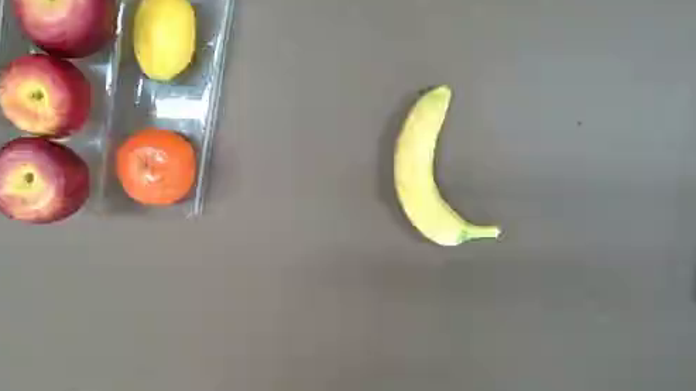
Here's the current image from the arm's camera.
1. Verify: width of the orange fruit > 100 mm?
No.
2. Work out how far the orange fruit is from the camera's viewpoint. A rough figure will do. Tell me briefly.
Close to 503 mm.
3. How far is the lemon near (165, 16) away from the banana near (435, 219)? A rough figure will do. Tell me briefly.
Estimated: 325 mm.
